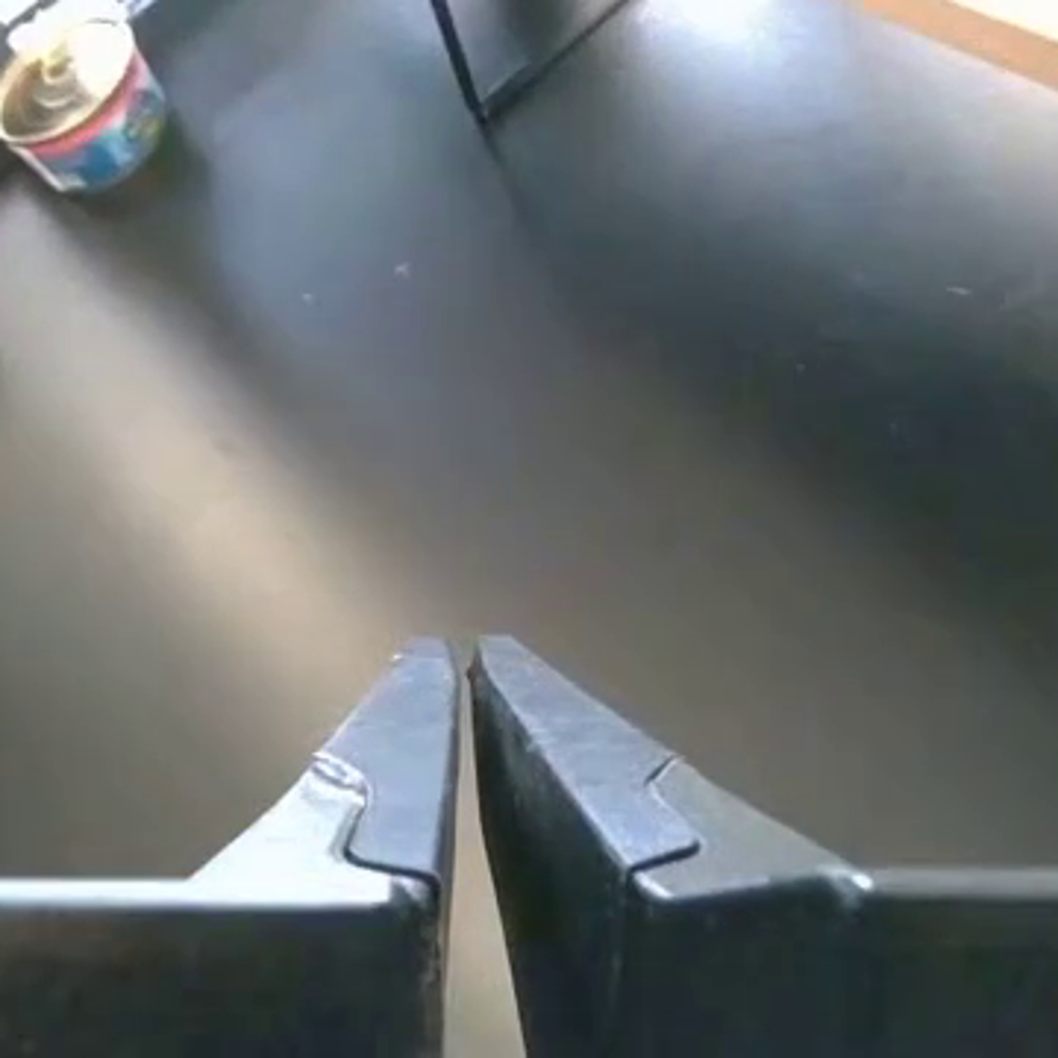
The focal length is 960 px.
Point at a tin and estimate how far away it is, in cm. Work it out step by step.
Location: (77, 101)
Opposite edges: (16, 151), (148, 69)
Size in pixels = sqrt((148 - 16)^2 + (151 - 69)^2) = 155 px
Physical size: about 8.1 cm
Depth = focal length * physical size / size in pixels = 960 * 8.1 / 155 = 50.2 cm
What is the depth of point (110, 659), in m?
0.377
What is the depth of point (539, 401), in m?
0.359
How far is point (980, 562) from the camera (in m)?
0.282
